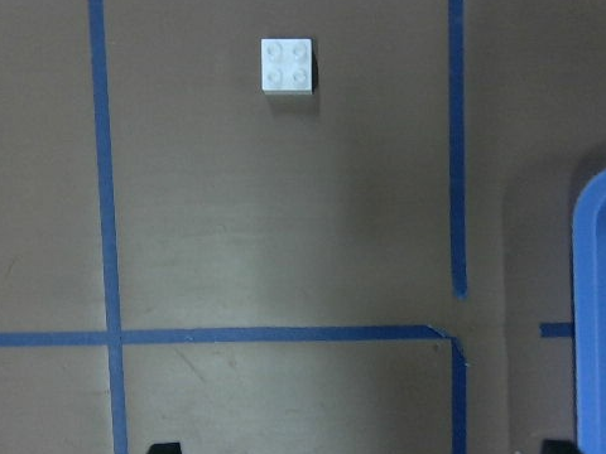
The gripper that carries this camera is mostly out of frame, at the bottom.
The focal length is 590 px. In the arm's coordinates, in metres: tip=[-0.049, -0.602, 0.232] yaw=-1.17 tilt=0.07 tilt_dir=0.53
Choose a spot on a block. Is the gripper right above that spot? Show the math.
Block: pixel (291, 66)
Where the gripper would land: (343, 305)
Gap right in the picture: about -0.031 m
Gap up in the picture: about 0.160 m
Picture right, in the arm's axes = (cos(yaw), sin(yaw)) = (cos(-1.17), sin(-1.17)) = (0.390, -0.921)
Picture up, in the arm's axes = (-sin(yaw), cos(yaw)) = (0.921, 0.390)
Move = gap right * picture right + gap up * picture up = -0.031 * (0.390, -0.921) + 0.160 * (0.921, 0.390) = (0.135, 0.091) m
Target = tip + move = (-0.049, -0.602) + (0.135, 0.091) = (0.086, -0.511) m
Length of the move = sqrt(0.135^2 + 0.091^2) = 0.163 m
Lined up (within 0.02 m)? 0.163 >= 0.02, so no
